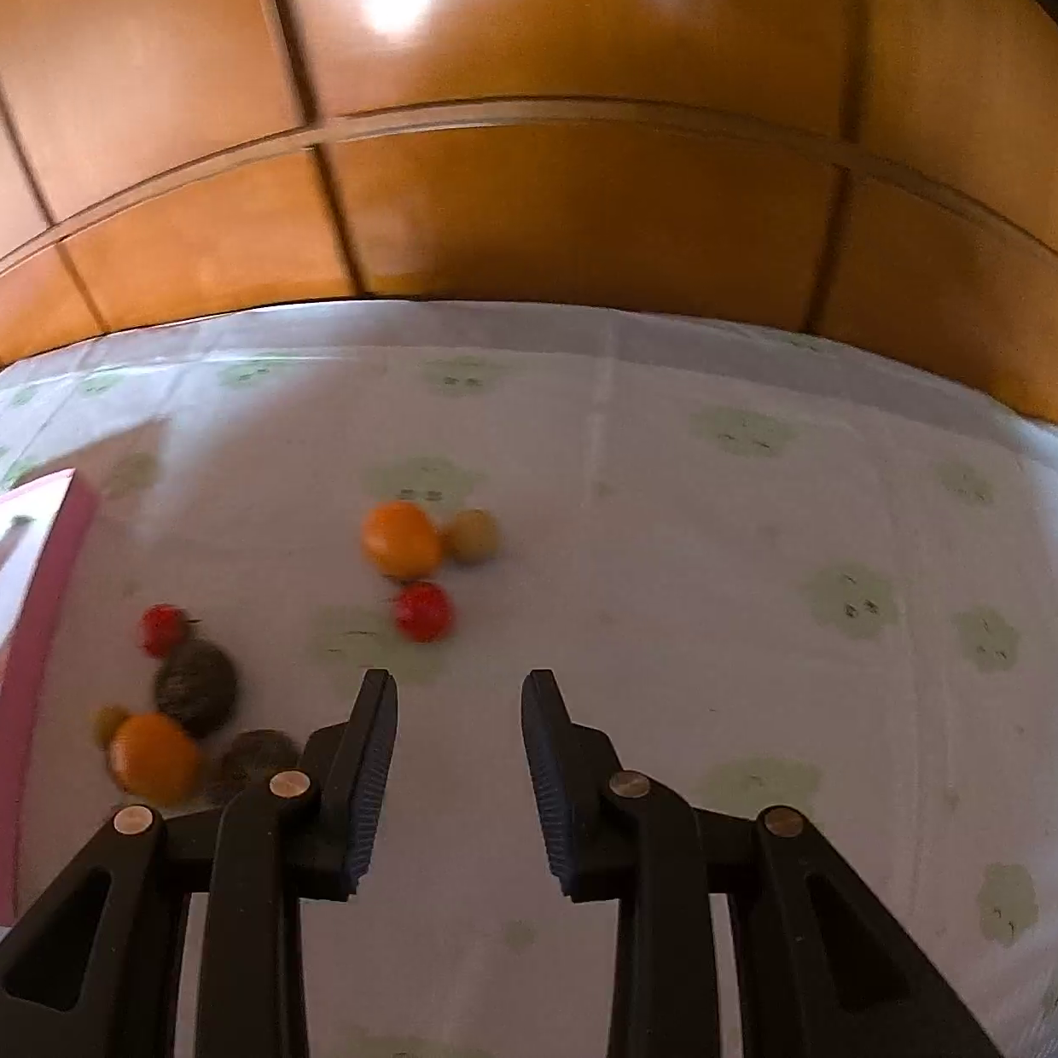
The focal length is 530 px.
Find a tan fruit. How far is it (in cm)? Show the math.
Position in the image: (472, 534)
Edges: (444, 543), (499, 530)
Size in the image = sqrt((499 - 444)^2 + (543 - 530)^2) = 57 px
True size ≈ 2.6 cm
Distance from the camera = focal length * true size / size in the image = 530 * 2.6 / 57 = 24.2 cm
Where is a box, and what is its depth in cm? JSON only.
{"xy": [35, 632], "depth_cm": 22.9}
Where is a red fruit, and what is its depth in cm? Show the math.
Position in the image: (423, 611)
Edges: (417, 582), (429, 642)
Size in the image = sqrt((429 - 417)^2 + (642 - 582)^2) = 61 px
True size ≈ 2.6 cm
Distance from the camera = focal length * true size / size in the image = 530 * 2.6 / 61 = 22.6 cm
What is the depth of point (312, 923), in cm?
15.8
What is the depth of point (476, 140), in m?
0.28
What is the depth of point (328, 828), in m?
0.07
